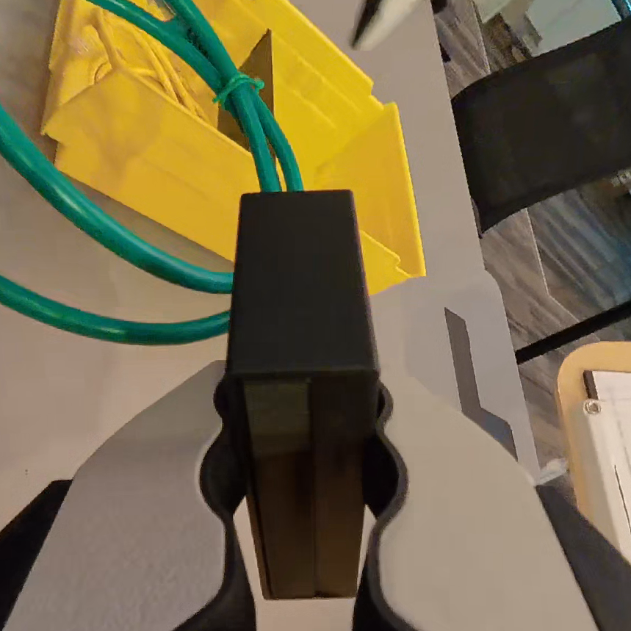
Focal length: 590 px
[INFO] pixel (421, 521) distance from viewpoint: 8 centimetres
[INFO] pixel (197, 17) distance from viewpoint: 23 centimetres
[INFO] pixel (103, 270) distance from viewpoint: 40 centimetres
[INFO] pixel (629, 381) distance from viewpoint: 48 centimetres
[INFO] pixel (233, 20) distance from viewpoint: 55 centimetres
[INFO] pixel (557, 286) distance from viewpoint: 376 centimetres
